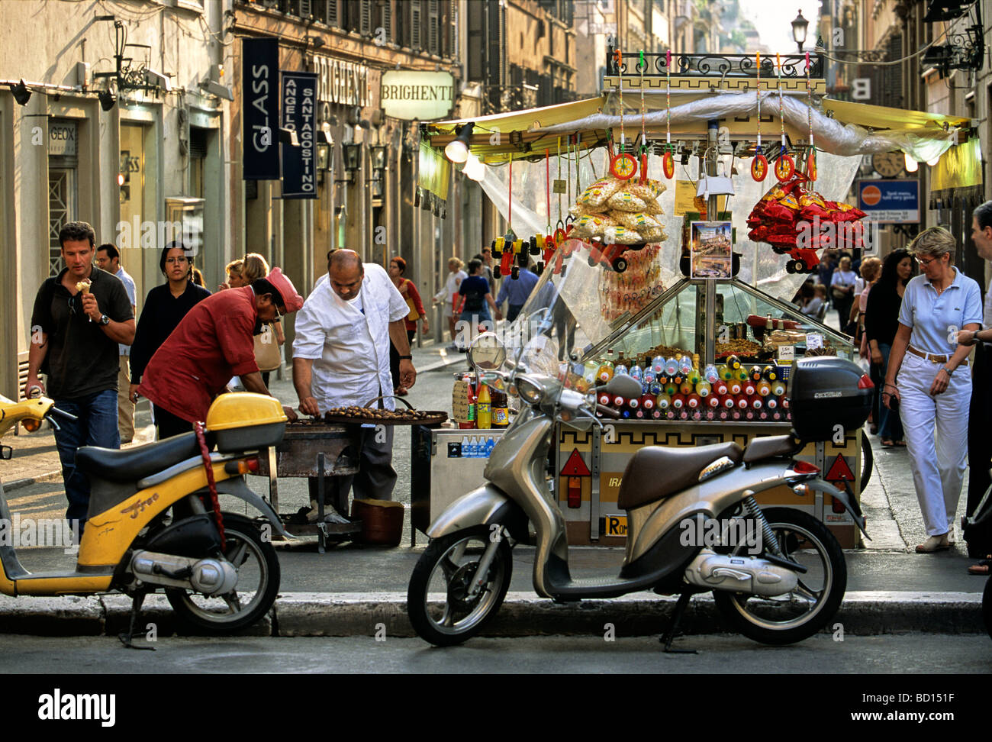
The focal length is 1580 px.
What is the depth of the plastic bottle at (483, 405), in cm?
964.1
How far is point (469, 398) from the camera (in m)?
9.711
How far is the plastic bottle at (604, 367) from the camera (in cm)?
971.9
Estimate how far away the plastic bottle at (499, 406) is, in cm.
971.9
